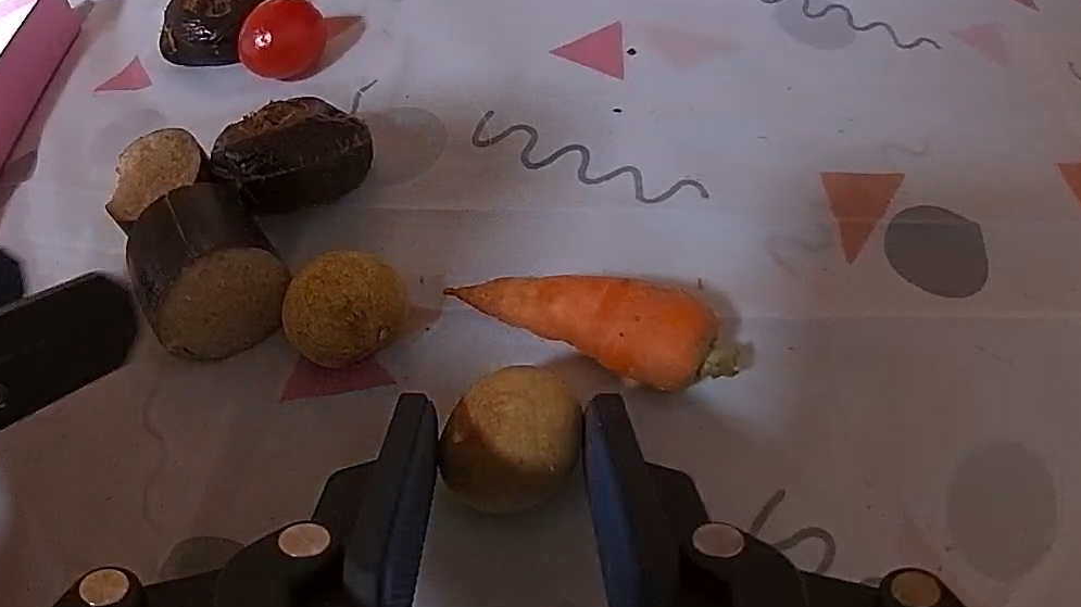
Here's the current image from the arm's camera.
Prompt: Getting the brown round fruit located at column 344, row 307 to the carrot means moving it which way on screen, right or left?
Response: right

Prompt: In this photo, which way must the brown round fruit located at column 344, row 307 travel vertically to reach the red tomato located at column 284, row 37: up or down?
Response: up

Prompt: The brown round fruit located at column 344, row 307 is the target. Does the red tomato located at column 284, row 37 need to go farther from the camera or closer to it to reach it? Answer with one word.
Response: closer

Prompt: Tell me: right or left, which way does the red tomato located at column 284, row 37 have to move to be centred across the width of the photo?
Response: right

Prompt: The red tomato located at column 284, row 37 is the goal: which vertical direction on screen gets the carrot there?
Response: up

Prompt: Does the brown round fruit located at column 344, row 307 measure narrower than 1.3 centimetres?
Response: no

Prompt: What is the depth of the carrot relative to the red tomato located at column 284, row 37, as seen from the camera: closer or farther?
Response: closer

